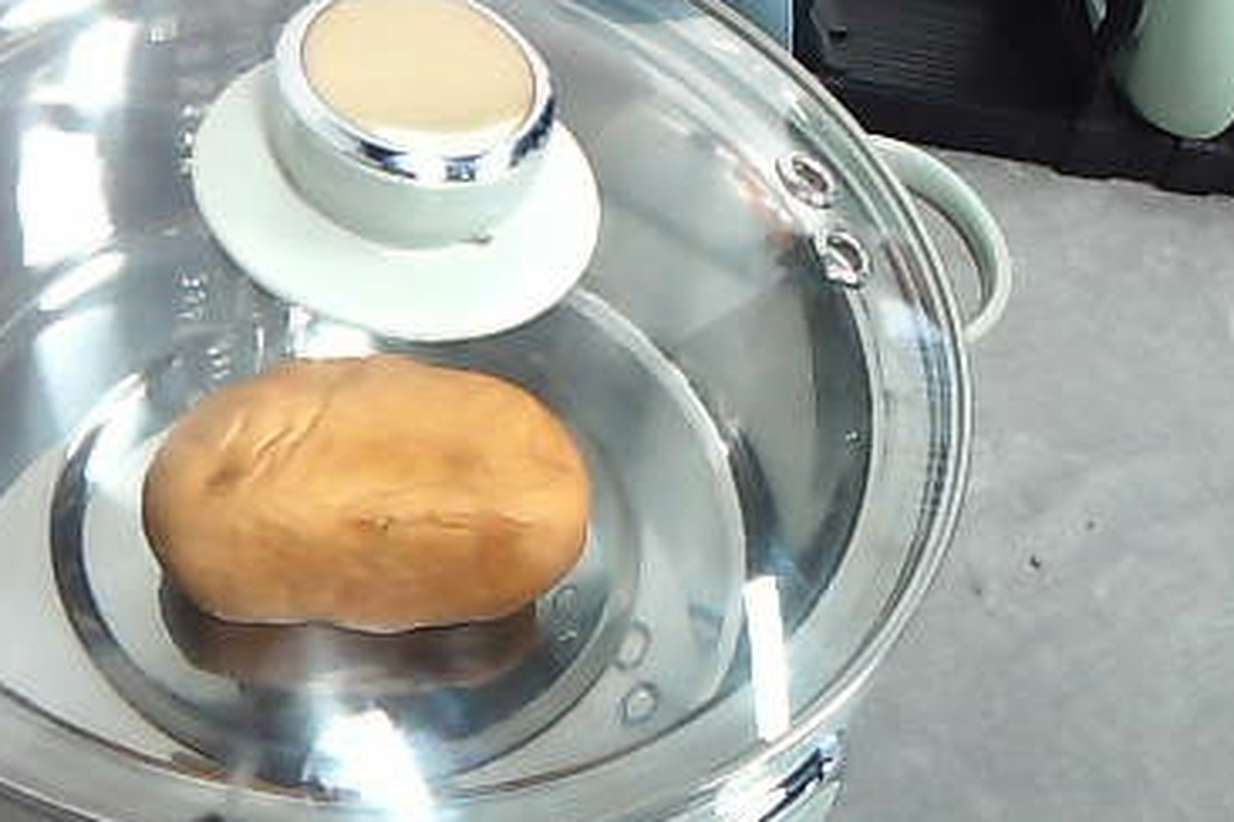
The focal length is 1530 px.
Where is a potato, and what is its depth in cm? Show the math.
Position in the image: (375, 496)
Endpoints: (146, 493), (588, 493)
Apparent size = 588 - 146 = 442 px
Real size: about 9.2 cm
Depth = focal length * real size / apparent size = 1530 * 9.2 / 442 = 31.8 cm
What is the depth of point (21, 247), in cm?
34.5
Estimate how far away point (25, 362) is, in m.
0.358
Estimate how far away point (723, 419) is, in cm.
41.7
